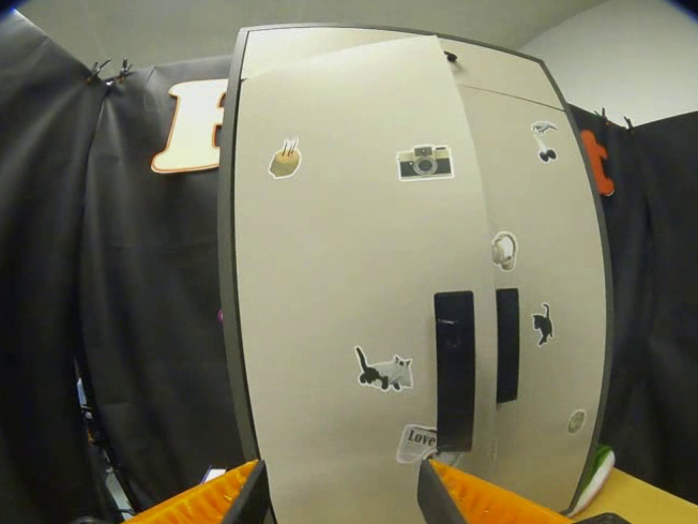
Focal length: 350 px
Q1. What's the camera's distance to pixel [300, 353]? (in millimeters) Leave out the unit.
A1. 324

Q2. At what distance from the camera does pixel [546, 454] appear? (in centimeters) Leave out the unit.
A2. 33.7

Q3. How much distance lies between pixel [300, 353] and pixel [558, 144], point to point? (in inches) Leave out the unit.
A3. 18.4

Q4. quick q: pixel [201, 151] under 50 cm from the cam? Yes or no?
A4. no

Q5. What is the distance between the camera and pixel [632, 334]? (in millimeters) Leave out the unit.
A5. 782

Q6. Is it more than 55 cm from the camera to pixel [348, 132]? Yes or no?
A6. no

